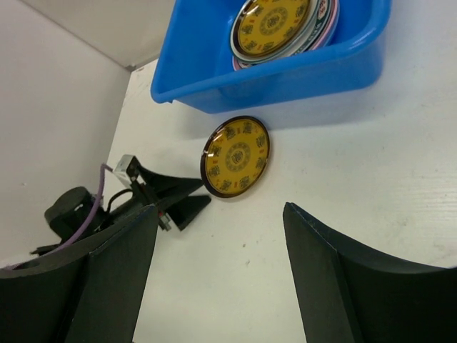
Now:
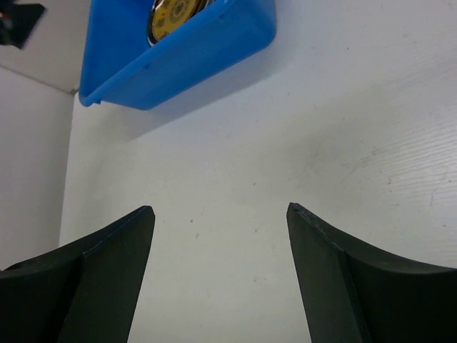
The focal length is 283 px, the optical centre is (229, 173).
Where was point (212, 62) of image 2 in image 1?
[301, 89]
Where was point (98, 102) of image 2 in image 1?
[171, 101]
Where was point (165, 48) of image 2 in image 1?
[265, 73]
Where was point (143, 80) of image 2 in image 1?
[223, 91]
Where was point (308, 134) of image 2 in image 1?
[399, 199]
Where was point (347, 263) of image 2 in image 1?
on the gripper
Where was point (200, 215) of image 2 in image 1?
[255, 243]
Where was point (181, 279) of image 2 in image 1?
[222, 300]
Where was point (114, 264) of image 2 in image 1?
on the gripper
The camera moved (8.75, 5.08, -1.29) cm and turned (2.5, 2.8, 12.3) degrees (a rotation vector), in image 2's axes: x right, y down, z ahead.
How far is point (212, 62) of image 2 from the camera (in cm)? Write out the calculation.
In image 1: (301, 89)
Lens distortion: small
Corrected for the turn = (301, 89) rotated by (-2.5, -2.8, -12.3) degrees = (268, 91)
Shift in x = 268 − 212 = 56 px
Pixels from centre = 268 − 229 = 39 px
Depth = (focal length × move right − pixels from centre × move ahead) ÷ shift = (283 × 8.75 − 39 × (-1.29)) ÷ 56 = (2476.25 − (-50.31)) ÷ 56 = 2526.56 ÷ 56 = 45.1 cm
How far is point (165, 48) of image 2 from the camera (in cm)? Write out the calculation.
In image 1: (265, 73)
Lens distortion: small
Corrected for the turn = (265, 73) rotated by (-2.5, -2.8, -12.3) degrees = (230, 83)
Shift in x = 230 − 165 = 65 px
Pixels from centre = 230 − 229 = 1 px
Depth = (focal length × move right − pixels from centre × move ahead) ÷ shift = (283 × 8.75 − 1 × (-1.29)) ÷ 65 = (2476.25 − (-1.29)) ÷ 65 = 2477.54 ÷ 65 = 38.1 cm
